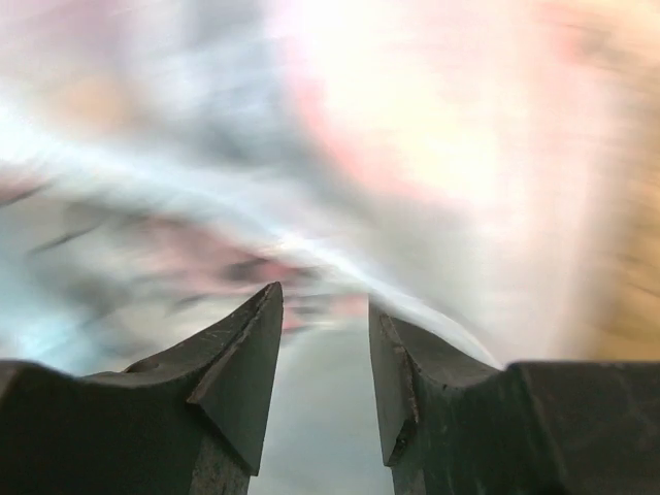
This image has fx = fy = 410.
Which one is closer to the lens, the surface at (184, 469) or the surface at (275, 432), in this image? The surface at (184, 469)
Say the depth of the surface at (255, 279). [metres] ~0.231 metres
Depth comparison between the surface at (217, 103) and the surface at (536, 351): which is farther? The surface at (217, 103)
